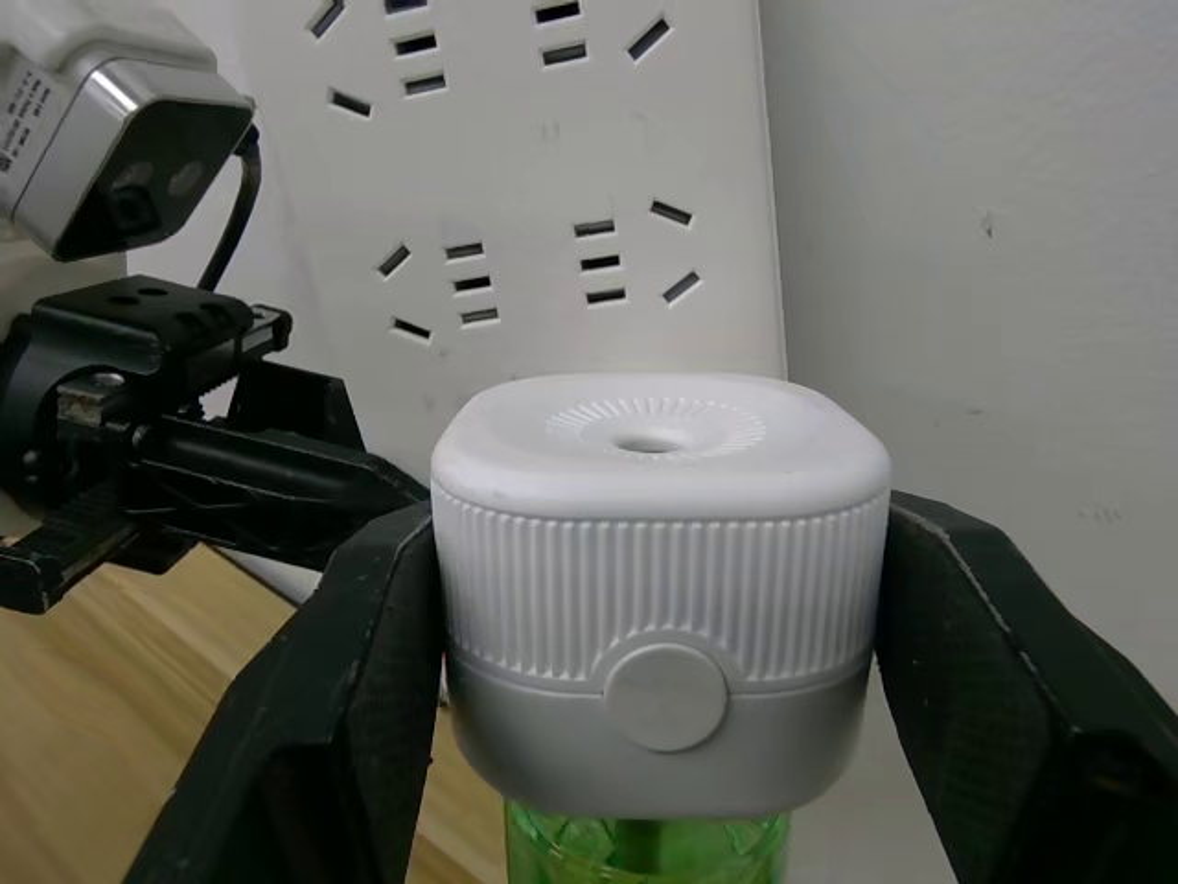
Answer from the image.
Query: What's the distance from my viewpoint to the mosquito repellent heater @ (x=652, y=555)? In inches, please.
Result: That's 2.9 in.
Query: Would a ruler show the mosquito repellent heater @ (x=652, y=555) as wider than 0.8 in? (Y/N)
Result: Y
